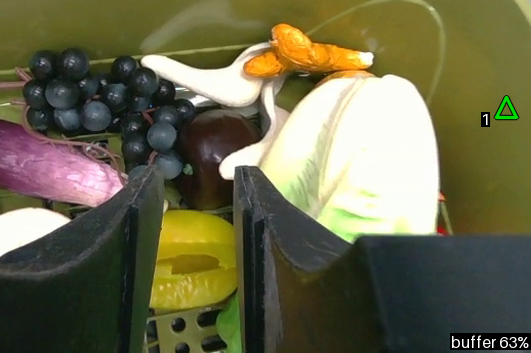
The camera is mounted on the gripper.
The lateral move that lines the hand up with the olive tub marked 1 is 16 centimeters to the right.
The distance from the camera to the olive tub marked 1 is 24 centimeters.
